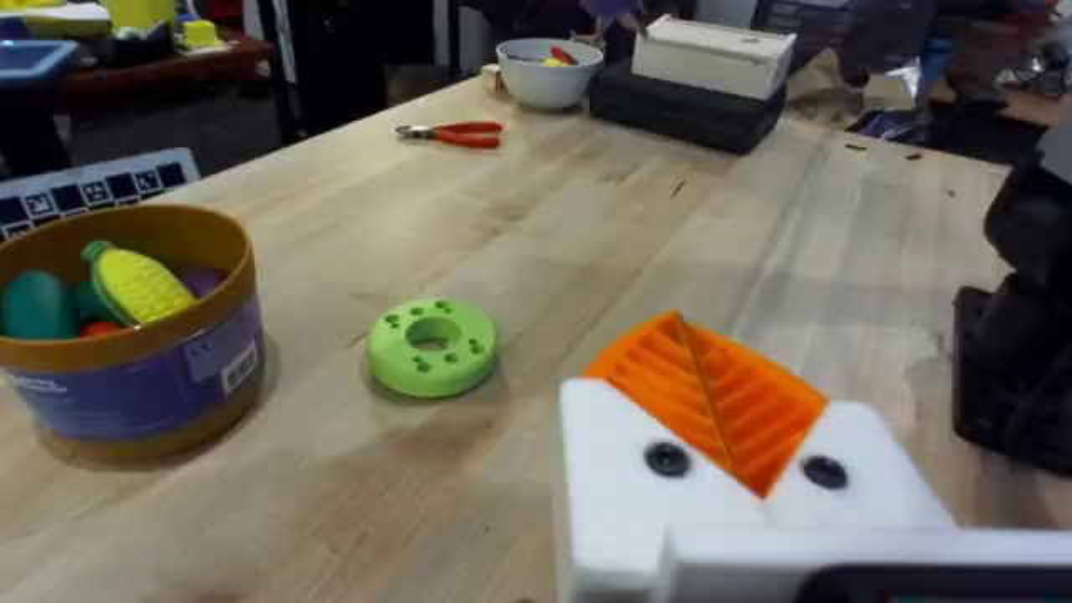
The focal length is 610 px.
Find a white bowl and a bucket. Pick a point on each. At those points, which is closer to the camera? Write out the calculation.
White bowl: at (545, 86), depth ≈ 82.3 cm
Bucket: at (136, 392), depth ≈ 30.4 cm
Depths: 30.4 < 82.3
Answer: bucket
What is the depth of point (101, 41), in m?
1.314
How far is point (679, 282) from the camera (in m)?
0.527
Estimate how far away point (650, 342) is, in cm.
15.6
